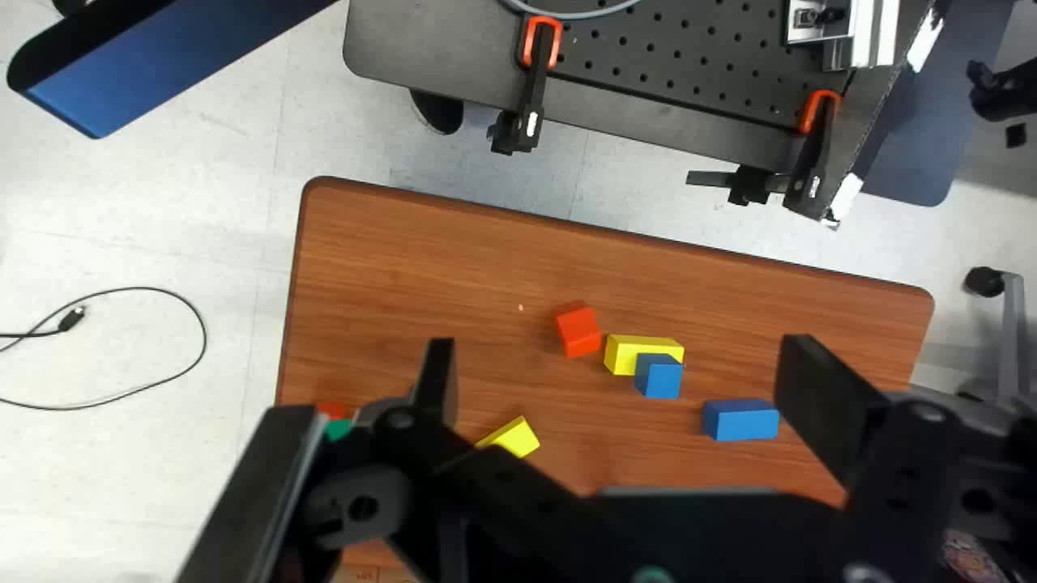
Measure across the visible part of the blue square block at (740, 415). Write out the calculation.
Actual span ≈ 3.8 cm
Edge pixels: (740, 399), (742, 439)
Apparent span = sqrt((742 - 740)^2 + (439 - 399)^2) = 40 px
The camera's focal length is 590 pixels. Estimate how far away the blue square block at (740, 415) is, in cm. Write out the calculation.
Distance from the camera = focal length * actual span / apparent span = 590 * 3.8 / 40 = 56.0 cm
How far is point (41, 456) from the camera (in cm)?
123.1
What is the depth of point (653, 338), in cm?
54.4
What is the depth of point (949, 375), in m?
1.547
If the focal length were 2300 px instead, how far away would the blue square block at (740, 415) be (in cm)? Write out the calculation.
Distance from the camera = focal length * actual span / apparent span = 2300 * 3.8 / 40 = 218.5 cm
